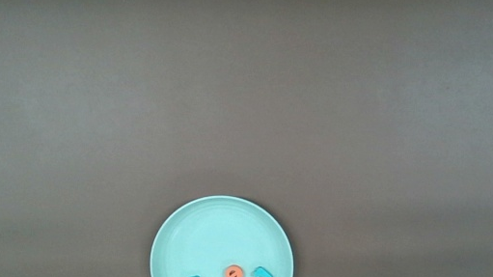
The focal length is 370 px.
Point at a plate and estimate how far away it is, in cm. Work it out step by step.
Location: (222, 265)
Edges: (150, 265), (292, 265)
Span in the image = 292 - 150 = 142 px
True span ~ 19.6 cm
Distance = focal length * true span / span in the image = 370 * 19.6 / 142 = 51.1 cm
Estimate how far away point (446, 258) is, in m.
0.521
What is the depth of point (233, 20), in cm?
49.4
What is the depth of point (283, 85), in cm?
50.1
